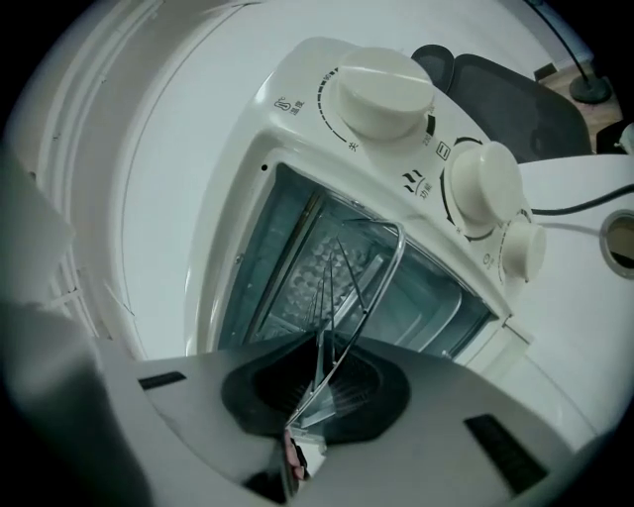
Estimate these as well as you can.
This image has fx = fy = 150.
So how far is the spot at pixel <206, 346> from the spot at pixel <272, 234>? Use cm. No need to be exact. 11
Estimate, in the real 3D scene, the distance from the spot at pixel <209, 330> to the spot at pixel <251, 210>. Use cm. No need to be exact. 9
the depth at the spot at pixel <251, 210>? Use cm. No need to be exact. 7
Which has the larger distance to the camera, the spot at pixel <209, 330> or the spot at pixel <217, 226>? spot at pixel <209, 330>
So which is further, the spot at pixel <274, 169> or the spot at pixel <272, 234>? spot at pixel <272, 234>
